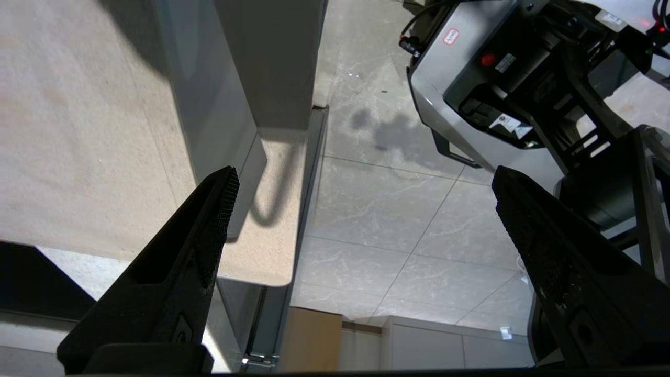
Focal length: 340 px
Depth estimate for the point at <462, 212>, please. 1.46 m
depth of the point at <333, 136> 1.24 m
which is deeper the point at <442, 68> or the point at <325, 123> the point at <325, 123>
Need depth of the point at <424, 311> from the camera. 2.30 m
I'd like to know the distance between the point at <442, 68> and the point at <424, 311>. 1.95 m
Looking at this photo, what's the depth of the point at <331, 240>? 1.79 m
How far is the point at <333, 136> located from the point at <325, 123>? 0.15 m
